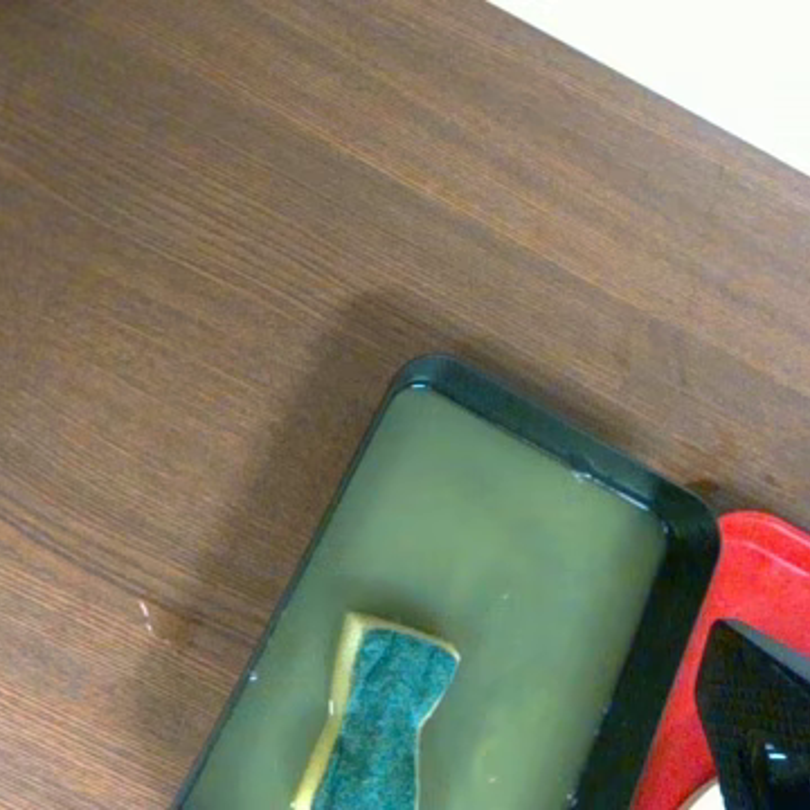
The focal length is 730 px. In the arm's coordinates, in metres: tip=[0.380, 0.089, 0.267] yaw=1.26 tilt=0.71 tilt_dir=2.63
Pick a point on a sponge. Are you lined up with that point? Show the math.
Sponge: at (394, 671)
Going straight down, the gripper lands at: (250, 604)
Offset right in the image ≈ 0.067 m
Offset up in the image ≈ -0.030 m
Image right, in the arm's axes = (cos(yaw), sin(yaw)) = (cos(1.26), sin(1.26)) = (0.306, 0.952)
Image up, in the arm's axes = (-sin(yaw), cos(yaw)) = (-0.952, 0.306)
Move = offset right * image right + offset up * image up = 0.067 * (0.306, 0.952) + (-0.030) * (-0.952, 0.306) = (0.049, 0.055) m
New position = tip + move = (0.380, 0.089) + (0.049, 0.055) = (0.429, 0.144) m
Distance to move = sqrt(0.049^2 + 0.055^2) = 0.074 m
Lined up (within 0.02 m)? 0.074 >= 0.02, so no
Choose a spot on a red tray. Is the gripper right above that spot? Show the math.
Red tray: at (788, 586)
Going straight down, the gripper lands at: (250, 604)
Offset right in the image ≈ 0.301 m
Offset up in the image ≈ 0.010 m
Image right, in the arm's axes = (cos(yaw), sin(yaw)) = (cos(1.26), sin(1.26)) = (0.306, 0.952)
Image up, in the arm's axes = (-sin(yaw), cos(yaw)) = (-0.952, 0.306)
Move = offset right * image right + offset up * image up = 0.301 * (0.306, 0.952) + 0.010 * (-0.952, 0.306) = (0.083, 0.290) m
New position = tip + move = (0.380, 0.089) + (0.083, 0.290) = (0.463, 0.379) m
Distance to move = sqrt(0.083^2 + 0.290^2) = 0.302 m
Lined up (within 0.02 m)? 0.302 >= 0.02, so no
